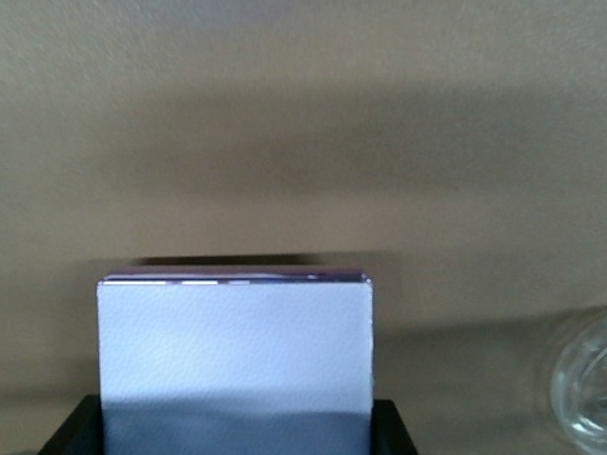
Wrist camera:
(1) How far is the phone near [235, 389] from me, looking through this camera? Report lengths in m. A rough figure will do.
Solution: Roughly 0.13 meters.
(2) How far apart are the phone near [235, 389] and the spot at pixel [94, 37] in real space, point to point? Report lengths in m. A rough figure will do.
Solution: Roughly 0.10 meters.
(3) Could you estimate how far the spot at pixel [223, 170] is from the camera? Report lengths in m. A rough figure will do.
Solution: Roughly 0.15 meters.
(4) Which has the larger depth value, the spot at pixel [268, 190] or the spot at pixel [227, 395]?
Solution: The spot at pixel [268, 190].
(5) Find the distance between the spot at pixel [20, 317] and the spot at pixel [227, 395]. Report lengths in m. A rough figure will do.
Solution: Roughly 0.08 meters.
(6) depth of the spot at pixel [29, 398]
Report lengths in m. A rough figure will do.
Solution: Roughly 0.16 meters.
